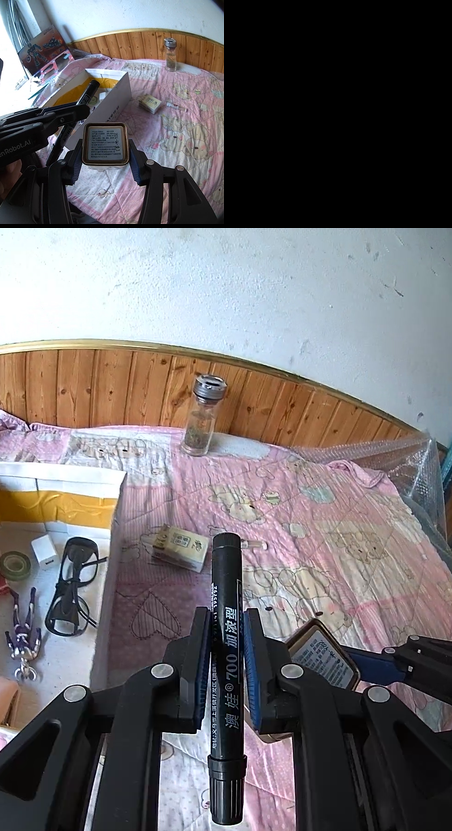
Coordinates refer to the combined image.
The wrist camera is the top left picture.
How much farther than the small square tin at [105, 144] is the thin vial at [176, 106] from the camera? Roughly 24.0 cm farther from the camera.
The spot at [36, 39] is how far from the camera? About 60.6 cm.
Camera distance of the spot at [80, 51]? 82.5 cm, roughly.
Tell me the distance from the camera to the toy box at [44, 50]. That's 70.8 cm.
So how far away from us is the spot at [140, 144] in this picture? Depth: 29.8 cm.
